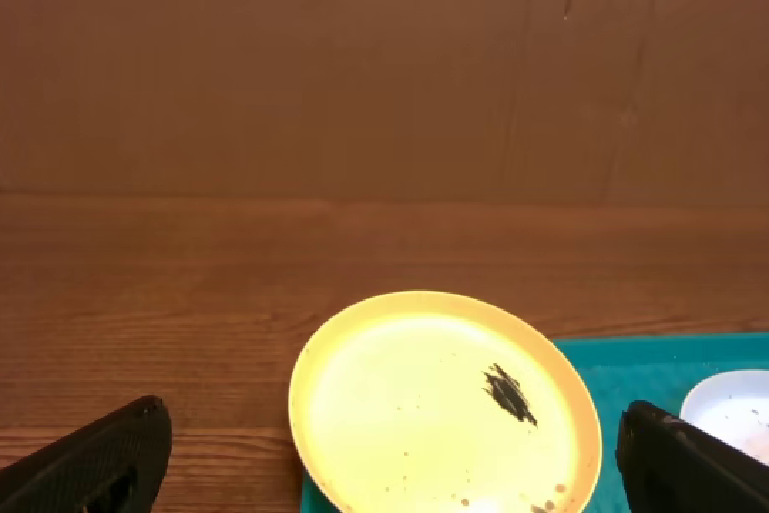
left or right to line up w/ the tray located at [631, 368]?
a) left
b) right
Answer: b
my fingertips and the speckled yellow-green plate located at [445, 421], less than 40 cm apart?
a) No
b) Yes
Answer: b
Report the distance the tray lies ahead of the fingertips along the gripper's heading.
a) 35.7 cm
b) 11.9 cm
c) 20.6 cm
Answer: c
